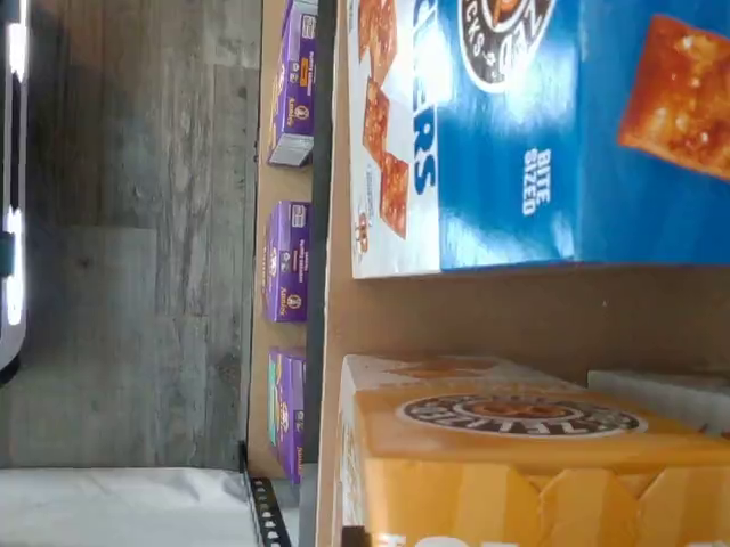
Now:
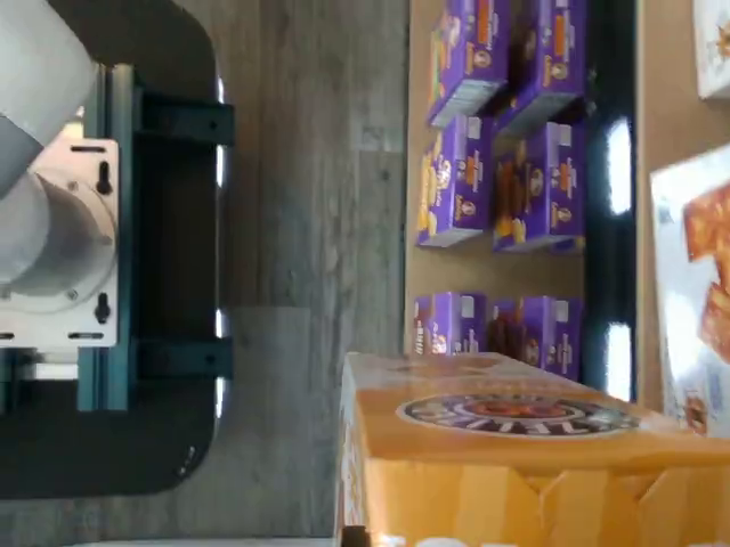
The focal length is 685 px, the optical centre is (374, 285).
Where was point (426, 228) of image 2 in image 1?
[271, 141]
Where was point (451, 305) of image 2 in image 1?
[280, 213]
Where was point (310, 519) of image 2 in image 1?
[155, 448]
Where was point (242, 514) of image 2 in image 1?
[80, 443]
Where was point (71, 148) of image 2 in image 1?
out of view
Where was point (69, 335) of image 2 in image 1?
out of view
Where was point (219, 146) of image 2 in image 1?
[11, 24]
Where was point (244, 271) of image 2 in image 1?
[84, 188]
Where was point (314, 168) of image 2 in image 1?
[163, 80]
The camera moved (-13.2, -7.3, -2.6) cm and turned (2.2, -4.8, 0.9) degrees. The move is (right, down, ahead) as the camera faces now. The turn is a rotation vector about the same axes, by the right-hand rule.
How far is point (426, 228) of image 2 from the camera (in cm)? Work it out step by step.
Same point in image 1: (271, 141)
Lens distortion: small
Without the rotation = (271, 141) rotated by (-2.2, 4.8, -0.9) degrees = (328, 171)
Parallax in x = 328 − 426 = -98 px
Pixels from centre = 328 − 374 = -46 px
Depth = (focal length × move right − pixels from centre × move ahead) ÷ parallax = (685 × (-13.2) − (-46) × (-2.6)) ÷ (-98) = (-9042 − 119.6) ÷ (-98) = -9161.6 ÷ (-98) = 93.5 cm
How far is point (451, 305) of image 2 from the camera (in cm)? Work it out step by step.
Same point in image 1: (280, 213)
Lens distortion: small
Without the rotation = (280, 213) rotated by (-2.2, 4.8, -0.9) degrees = (337, 241)
Parallax in x = 337 − 451 = -114 px
Pixels from centre = 337 − 374 = -37 px
Depth = (focal length × move right − pixels from centre × move ahead) ÷ parallax = (685 × (-13.2) − (-37) × (-2.6)) ÷ (-114) = (-9042 − 96.2) ÷ (-114) = -9138.2 ÷ (-114) = 80.2 cm
